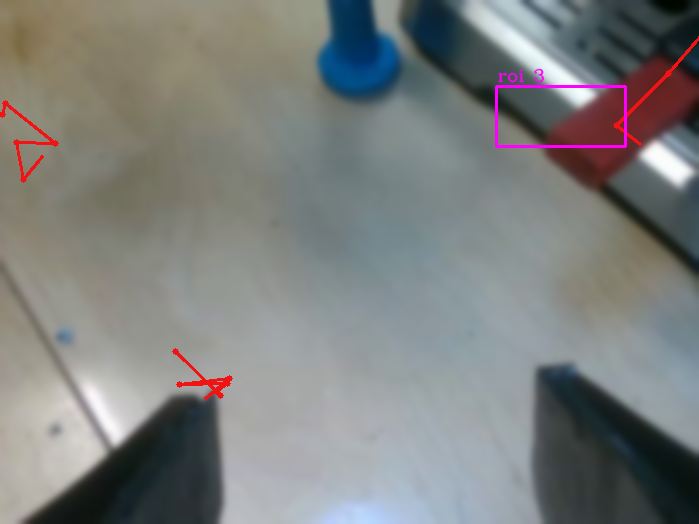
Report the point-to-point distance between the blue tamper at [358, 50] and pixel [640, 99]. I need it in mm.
Measured in 3D, the distance from the blue tamper at [358, 50] to pixel [640, 99] is 224 mm.

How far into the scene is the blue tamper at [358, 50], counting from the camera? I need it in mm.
Seen from the camera, the blue tamper at [358, 50] lies at a depth of 413 mm.

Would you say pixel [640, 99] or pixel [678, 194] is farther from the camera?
Of pixel [640, 99] and pixel [678, 194], the more remote from the camera is pixel [678, 194].

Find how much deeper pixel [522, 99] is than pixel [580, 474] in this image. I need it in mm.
The distance from the camera to pixel [522, 99] minus the distance to pixel [580, 474] comes out to 282 mm.

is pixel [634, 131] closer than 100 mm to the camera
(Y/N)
N

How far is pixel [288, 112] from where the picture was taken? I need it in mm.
Pixel [288, 112] is at a depth of 437 mm.

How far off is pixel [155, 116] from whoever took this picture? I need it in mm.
Pixel [155, 116] has a depth from the camera of 446 mm.

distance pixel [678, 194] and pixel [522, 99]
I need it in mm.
The distance from pixel [678, 194] to pixel [522, 99] is 100 mm.

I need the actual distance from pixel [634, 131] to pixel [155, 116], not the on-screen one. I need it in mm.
The 3D distance between pixel [634, 131] and pixel [155, 116] comes to 317 mm.

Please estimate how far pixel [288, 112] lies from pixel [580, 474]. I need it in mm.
The real-world distance between pixel [288, 112] and pixel [580, 474] is approximately 367 mm.

